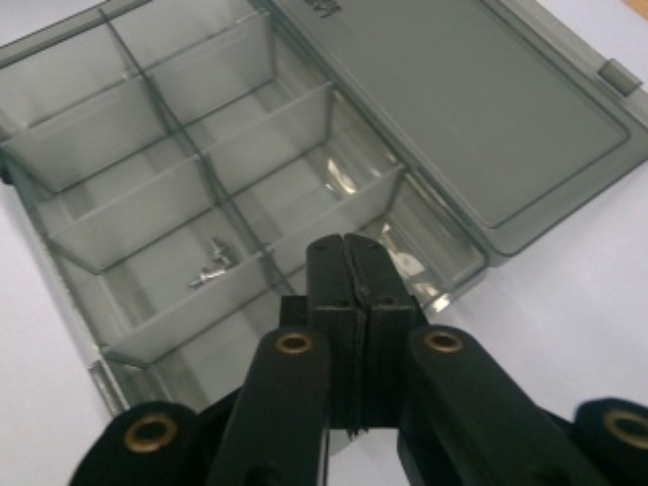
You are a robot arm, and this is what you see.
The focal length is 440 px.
how much farther pixel <65, 73> is than pixel <341, 460>:
1.6 in.
depth reading for pixel <549, 142>:
8.7 in.
pixel <314, 152> observed depth:
8.6 in.
distance from pixel <306, 61> to pixel <549, 142>:
4.9 in.
sensor-to-pixel <306, 61> distance:
7.6 in.
